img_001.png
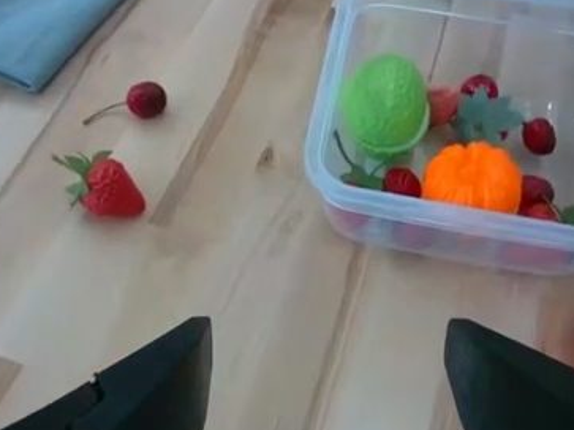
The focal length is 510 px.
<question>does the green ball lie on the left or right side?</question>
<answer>right</answer>
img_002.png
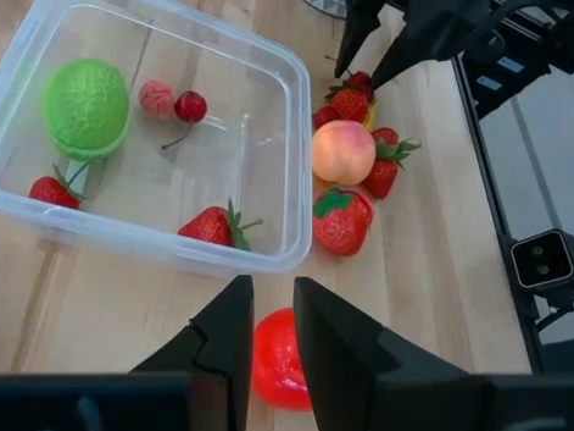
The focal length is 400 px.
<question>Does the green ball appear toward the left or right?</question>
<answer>left</answer>
